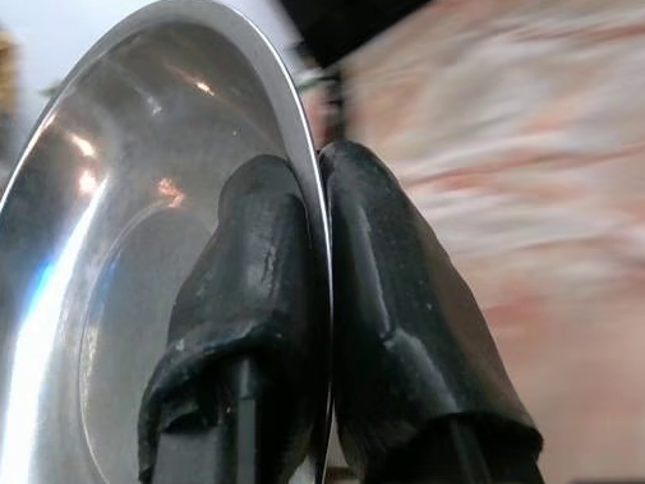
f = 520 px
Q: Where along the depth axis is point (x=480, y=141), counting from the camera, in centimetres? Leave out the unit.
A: 39.3
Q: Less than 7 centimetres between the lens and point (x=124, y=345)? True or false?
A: False.
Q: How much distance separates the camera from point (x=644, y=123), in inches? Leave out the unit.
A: 11.9
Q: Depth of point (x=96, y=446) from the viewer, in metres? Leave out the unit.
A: 0.174
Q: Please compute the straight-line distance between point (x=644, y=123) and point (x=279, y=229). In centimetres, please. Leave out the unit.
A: 30.8
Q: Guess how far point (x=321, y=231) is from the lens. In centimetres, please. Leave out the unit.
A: 7.3
